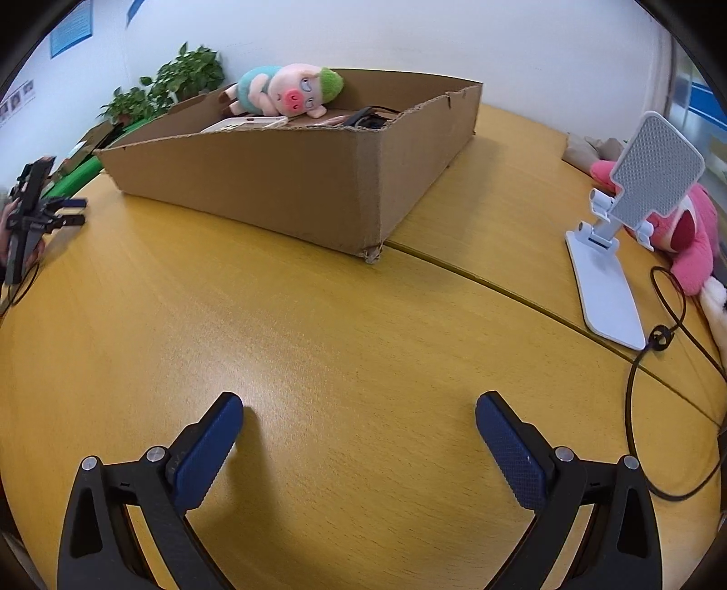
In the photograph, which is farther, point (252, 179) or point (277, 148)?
point (252, 179)

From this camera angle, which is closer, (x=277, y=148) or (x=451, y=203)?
(x=277, y=148)

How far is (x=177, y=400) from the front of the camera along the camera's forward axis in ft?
0.378

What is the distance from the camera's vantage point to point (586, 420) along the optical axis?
0.339ft

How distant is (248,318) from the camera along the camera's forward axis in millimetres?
144

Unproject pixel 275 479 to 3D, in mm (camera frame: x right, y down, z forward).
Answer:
(-35, 68, 97)

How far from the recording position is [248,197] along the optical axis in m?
0.168

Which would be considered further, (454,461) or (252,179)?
(252,179)

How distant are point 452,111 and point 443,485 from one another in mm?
273

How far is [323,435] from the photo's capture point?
4.29 inches

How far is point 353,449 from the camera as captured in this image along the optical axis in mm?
106

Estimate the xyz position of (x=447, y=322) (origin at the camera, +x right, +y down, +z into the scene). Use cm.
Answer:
(4.6, 0.4, 14.2)

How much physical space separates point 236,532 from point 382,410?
0.281ft

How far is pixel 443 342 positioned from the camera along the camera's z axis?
135 millimetres

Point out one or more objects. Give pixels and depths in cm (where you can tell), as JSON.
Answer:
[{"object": "pink plush toy", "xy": [695, 245]}, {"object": "plush pig", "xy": [286, 93], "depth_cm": 33.0}, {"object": "white phone stand", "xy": [636, 213]}, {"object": "yellow wooden table", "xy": [318, 318], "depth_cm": 14.4}, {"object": "black cable", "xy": [629, 385]}, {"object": "cardboard box", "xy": [291, 182], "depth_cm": 14.1}]

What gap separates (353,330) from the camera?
14.0 centimetres

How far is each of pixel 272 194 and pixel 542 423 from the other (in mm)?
197

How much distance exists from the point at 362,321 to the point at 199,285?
0.109 metres
